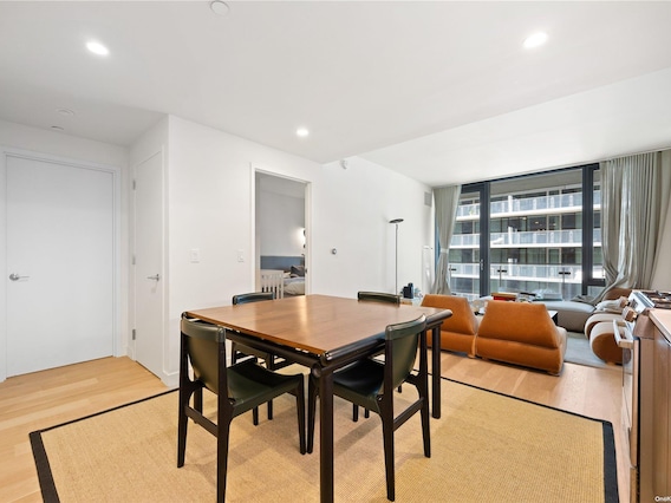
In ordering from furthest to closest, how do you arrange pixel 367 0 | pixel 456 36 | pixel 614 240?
1. pixel 614 240
2. pixel 456 36
3. pixel 367 0

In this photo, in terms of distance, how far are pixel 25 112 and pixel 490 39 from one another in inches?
147

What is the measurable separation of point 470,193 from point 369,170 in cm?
288

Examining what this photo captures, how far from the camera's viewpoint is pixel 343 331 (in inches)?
63.0

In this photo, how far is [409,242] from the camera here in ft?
21.2

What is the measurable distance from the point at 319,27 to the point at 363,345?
1.73 metres

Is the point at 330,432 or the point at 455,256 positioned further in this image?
the point at 455,256

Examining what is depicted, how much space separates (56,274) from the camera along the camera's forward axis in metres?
3.07

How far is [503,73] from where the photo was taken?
2.26m

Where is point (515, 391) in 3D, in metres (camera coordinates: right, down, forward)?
(1.50, 1.18, 2.70)

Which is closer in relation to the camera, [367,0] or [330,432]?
[330,432]

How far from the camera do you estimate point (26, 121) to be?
109 inches

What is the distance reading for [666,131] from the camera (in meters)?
4.15

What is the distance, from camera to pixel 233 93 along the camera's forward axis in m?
2.43

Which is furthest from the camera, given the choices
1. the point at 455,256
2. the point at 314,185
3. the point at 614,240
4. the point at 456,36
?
the point at 455,256

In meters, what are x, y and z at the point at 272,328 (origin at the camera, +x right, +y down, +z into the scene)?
(-0.33, 0.40, 1.61)

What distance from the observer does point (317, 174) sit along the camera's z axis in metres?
4.30

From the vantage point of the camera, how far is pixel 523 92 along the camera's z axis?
253cm

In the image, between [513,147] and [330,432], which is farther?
[513,147]

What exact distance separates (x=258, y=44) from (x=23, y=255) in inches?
121

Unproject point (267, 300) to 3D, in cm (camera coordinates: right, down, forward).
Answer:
(-60, 43, 269)

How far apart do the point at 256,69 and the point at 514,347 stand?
339cm

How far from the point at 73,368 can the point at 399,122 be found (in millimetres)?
4091
